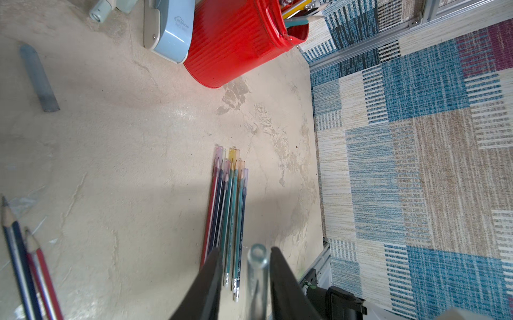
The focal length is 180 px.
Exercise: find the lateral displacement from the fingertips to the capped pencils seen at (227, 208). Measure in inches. left 1.3
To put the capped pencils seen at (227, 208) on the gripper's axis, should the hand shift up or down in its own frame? down
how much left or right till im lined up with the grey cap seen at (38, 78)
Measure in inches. left 6.4
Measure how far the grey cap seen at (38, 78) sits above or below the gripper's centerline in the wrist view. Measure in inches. up 3.0
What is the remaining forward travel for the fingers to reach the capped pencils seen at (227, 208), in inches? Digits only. 6.1
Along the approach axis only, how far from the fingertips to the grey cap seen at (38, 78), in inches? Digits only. 3.4
